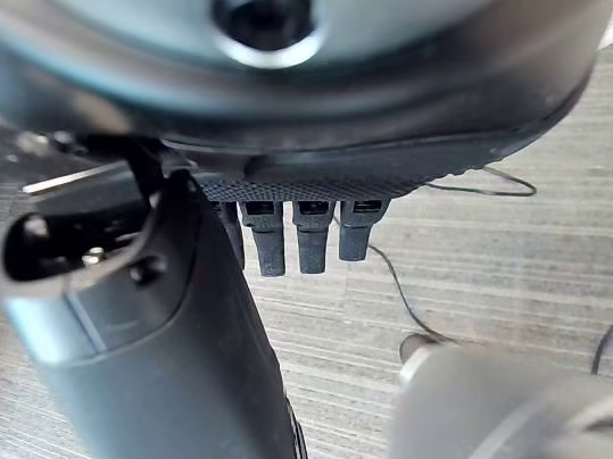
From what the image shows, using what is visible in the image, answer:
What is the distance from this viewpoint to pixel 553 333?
1.960ft

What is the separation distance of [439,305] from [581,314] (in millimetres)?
222

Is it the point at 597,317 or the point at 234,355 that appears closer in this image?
the point at 234,355

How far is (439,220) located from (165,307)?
68.3cm

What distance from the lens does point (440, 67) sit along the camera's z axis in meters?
0.051

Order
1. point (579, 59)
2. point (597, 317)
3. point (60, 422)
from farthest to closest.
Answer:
point (60, 422), point (597, 317), point (579, 59)

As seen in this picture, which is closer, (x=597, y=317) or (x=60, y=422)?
(x=597, y=317)

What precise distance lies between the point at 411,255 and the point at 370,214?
0.559 m

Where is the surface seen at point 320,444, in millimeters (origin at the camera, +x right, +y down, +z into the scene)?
(25, 413, 657)

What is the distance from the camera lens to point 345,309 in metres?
0.686

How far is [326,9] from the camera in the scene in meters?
0.044

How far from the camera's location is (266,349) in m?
0.077

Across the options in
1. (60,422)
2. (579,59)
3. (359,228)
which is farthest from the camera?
(60,422)

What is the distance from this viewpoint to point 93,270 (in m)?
0.043

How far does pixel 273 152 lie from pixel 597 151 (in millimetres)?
808

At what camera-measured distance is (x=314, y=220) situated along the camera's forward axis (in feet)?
0.469

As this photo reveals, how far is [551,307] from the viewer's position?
0.608 m

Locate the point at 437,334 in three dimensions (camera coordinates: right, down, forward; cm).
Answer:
(23.7, 19.2, 63.5)

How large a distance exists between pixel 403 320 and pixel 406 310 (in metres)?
0.020

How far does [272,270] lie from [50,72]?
143 mm

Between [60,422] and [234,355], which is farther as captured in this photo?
[60,422]

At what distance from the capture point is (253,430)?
2.52 inches

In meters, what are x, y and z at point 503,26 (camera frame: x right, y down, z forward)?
(0.027, -0.028, 0.049)
